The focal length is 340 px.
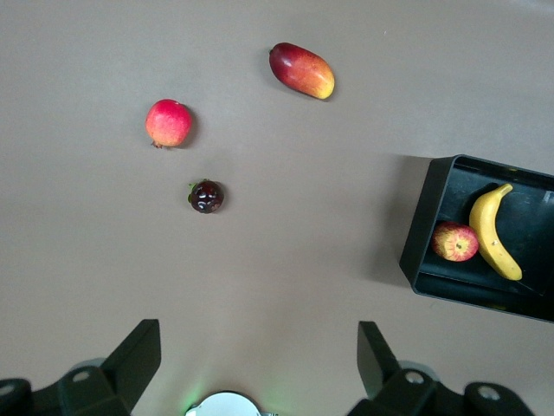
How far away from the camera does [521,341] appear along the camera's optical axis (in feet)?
2.29

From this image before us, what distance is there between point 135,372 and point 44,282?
0.72 m

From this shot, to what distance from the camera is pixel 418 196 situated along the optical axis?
2.106 feet

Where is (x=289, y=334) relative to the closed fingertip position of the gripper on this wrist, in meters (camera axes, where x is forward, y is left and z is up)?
(0.541, -0.031, -0.195)

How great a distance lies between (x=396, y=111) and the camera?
1.999 ft

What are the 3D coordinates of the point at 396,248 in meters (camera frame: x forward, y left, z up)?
(0.663, -0.232, -0.072)

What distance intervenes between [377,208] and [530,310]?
32.6cm

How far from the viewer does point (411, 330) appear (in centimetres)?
69.9

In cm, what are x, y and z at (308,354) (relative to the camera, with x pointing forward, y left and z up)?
(71.4, -6.1, -30.6)

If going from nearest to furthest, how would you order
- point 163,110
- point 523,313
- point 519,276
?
1. point 163,110
2. point 523,313
3. point 519,276

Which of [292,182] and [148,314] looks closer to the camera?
[292,182]

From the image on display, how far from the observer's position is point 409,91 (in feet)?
1.97

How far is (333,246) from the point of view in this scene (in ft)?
2.18

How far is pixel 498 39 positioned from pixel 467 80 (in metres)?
0.08

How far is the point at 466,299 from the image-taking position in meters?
0.59

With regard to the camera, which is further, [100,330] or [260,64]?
[100,330]

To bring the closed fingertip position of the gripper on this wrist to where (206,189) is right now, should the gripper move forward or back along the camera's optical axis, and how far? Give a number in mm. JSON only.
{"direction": "forward", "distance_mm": 435}

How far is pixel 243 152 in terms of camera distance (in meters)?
0.63

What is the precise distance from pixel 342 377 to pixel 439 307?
10.04 inches

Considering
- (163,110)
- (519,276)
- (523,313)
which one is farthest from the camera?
(519,276)

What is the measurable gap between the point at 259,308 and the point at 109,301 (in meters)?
0.31

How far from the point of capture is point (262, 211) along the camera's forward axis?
653 mm

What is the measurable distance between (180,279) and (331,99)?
1.510 feet

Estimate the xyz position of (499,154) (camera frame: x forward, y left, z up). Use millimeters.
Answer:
(622, -410, 107)

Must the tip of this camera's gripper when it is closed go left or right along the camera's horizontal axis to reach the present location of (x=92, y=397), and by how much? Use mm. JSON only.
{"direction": "left", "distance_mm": 42}

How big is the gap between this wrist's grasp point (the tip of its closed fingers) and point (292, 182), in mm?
491

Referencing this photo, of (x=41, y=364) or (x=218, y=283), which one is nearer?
(x=218, y=283)
